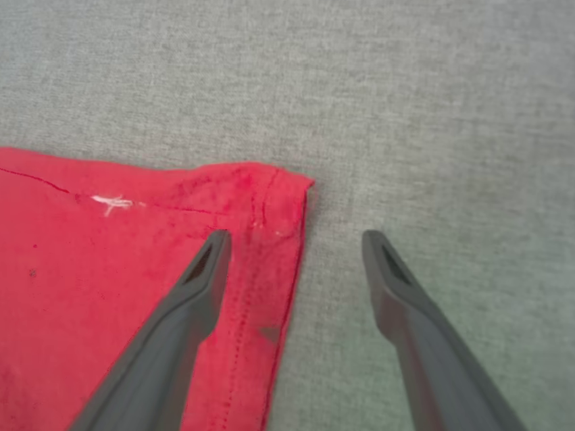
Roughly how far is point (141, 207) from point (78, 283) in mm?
44

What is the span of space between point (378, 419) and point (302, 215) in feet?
0.237

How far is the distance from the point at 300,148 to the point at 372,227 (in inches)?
1.54

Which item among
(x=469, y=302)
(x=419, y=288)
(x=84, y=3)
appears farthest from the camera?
(x=84, y=3)

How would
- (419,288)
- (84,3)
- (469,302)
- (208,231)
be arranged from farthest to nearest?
(84,3) > (208,231) > (469,302) > (419,288)

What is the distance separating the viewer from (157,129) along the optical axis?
0.457ft

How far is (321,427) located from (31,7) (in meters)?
0.249

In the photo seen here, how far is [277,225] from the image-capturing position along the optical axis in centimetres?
11.9

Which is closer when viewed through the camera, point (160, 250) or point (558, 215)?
point (558, 215)

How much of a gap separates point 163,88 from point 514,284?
151 mm

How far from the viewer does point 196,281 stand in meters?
0.084

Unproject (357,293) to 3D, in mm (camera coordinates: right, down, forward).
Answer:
(23, 26, 111)

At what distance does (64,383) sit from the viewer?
13.6 cm

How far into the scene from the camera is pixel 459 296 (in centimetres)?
10.4

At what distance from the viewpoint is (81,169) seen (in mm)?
146

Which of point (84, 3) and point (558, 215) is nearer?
point (558, 215)

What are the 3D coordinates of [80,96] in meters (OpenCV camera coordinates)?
(-0.097, -0.056, 0.153)

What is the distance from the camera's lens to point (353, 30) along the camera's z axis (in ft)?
0.412

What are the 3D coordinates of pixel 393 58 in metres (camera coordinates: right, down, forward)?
(0.039, -0.058, 0.120)

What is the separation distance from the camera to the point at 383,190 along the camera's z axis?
113 mm

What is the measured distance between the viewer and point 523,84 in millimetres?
108

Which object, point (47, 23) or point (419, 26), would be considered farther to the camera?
point (47, 23)
